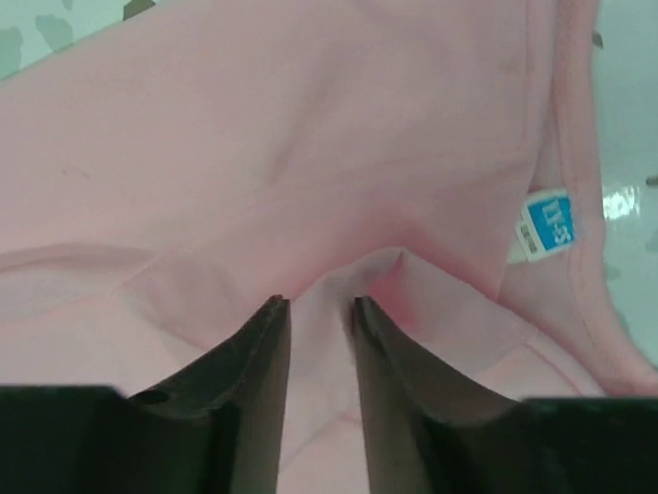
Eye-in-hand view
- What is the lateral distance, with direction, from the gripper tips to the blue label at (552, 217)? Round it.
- right by 3 inches
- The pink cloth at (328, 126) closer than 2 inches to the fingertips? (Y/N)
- N
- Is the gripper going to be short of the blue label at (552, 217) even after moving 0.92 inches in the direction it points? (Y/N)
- Y
